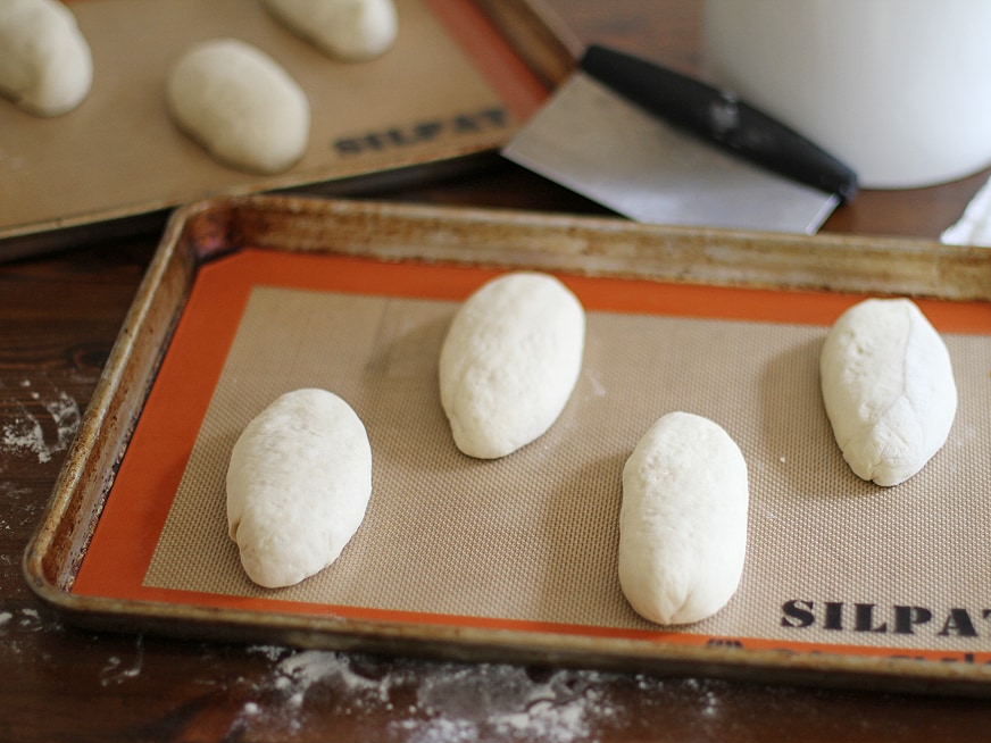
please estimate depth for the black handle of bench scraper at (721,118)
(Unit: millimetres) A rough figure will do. 801 mm
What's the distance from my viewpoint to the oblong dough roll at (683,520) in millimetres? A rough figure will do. 627 mm
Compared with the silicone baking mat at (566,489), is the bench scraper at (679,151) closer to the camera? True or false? false
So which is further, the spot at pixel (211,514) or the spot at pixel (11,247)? the spot at pixel (11,247)
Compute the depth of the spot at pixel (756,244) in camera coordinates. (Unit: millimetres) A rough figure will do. 730 mm
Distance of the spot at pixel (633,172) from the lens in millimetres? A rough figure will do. 797 mm
